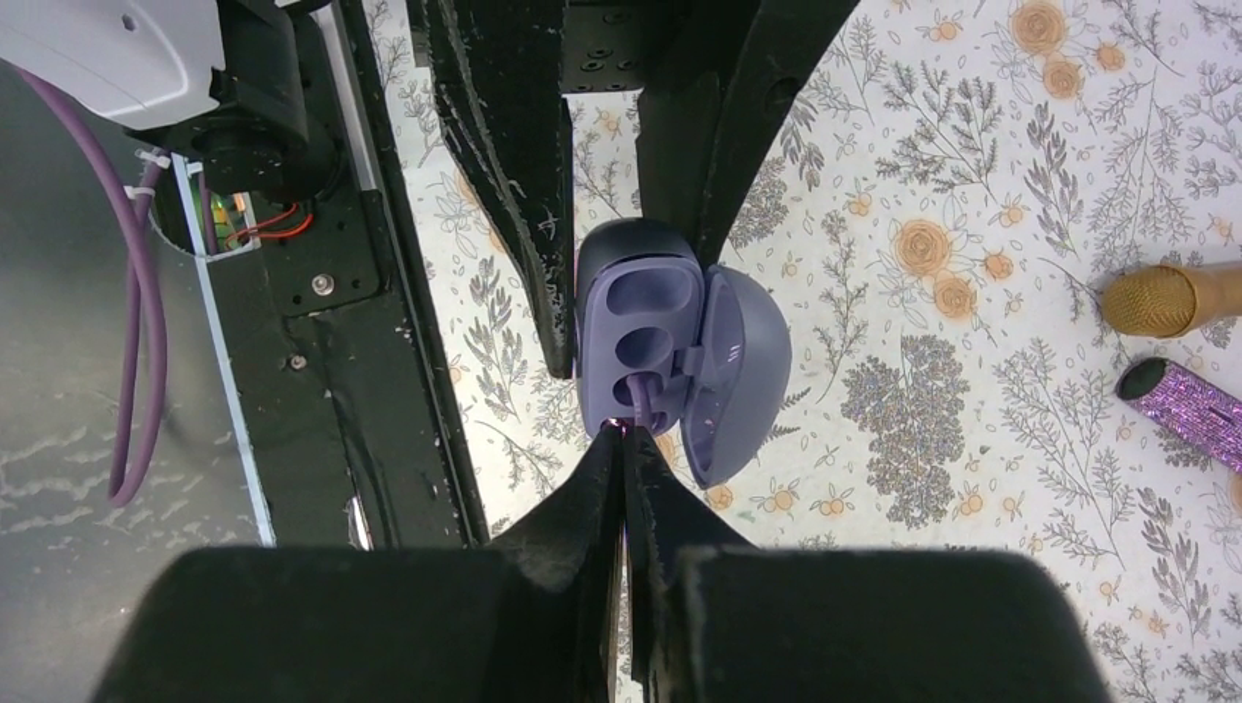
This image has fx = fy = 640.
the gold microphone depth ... 39.5 cm.
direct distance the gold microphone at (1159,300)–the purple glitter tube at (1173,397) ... 6.3 cm.
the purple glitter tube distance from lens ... 40.2 cm.
